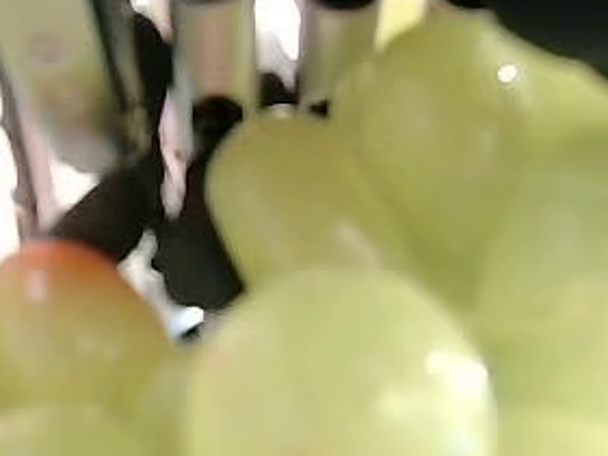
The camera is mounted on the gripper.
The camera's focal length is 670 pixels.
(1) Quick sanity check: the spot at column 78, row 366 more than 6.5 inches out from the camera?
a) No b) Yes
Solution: a
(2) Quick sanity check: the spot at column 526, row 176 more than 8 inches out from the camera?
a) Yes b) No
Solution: b
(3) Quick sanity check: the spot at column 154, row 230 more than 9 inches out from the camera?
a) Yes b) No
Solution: b
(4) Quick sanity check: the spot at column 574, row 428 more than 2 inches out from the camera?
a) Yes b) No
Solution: a
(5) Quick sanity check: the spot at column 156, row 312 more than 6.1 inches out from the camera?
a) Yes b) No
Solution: b
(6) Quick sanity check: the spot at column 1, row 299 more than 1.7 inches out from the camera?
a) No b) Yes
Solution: b
